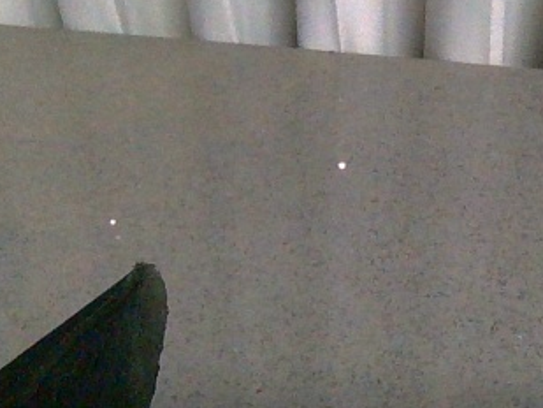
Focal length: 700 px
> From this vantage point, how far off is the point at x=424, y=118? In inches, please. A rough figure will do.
24 in
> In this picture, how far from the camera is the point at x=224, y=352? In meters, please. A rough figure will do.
0.42 m
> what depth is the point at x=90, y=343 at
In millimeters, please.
85 mm
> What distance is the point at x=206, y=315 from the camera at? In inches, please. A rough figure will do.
17 in
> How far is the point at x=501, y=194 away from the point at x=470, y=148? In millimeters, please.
68 mm
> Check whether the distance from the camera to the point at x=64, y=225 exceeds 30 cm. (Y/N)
Y
